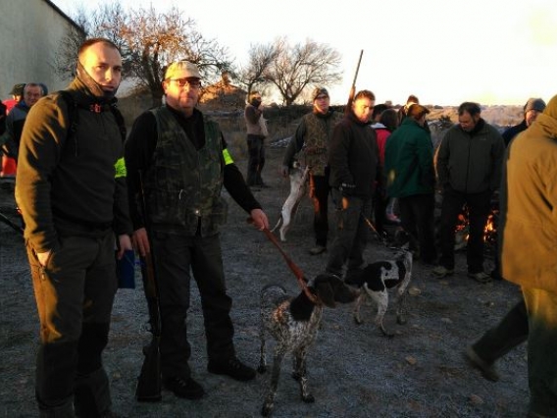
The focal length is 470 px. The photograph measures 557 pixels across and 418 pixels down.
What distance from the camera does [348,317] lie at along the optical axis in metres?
4.84

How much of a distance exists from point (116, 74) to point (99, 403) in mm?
1913

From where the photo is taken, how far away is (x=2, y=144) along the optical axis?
6.77 m

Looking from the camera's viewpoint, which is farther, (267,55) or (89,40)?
(267,55)

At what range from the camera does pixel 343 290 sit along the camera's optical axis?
318 cm

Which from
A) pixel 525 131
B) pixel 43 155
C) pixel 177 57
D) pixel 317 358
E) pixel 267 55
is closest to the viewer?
pixel 43 155

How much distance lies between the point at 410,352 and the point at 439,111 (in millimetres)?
10456

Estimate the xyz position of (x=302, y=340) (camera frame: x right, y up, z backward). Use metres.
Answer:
(0.17, -0.92, -3.24)

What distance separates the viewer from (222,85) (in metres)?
26.6

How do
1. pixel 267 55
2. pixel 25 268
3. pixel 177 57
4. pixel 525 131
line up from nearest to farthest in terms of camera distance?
pixel 525 131, pixel 25 268, pixel 177 57, pixel 267 55

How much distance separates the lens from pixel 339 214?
5.38 metres

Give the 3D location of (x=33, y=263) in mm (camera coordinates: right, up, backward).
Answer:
(-1265, -281, -2360)

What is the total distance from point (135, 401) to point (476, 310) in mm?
3762

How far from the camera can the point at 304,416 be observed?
10.3 feet

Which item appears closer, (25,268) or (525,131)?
(525,131)

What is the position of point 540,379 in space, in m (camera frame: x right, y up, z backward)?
(1.61, -1.04, -2.92)

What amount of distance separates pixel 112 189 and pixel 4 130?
17.8 ft

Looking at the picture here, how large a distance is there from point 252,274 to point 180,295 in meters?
2.91

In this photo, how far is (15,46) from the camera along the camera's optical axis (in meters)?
14.1

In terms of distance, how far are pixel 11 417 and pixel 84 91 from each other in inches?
83.8

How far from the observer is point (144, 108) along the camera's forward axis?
28903 millimetres

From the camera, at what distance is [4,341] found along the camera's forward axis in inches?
153

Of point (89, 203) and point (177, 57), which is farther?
point (177, 57)
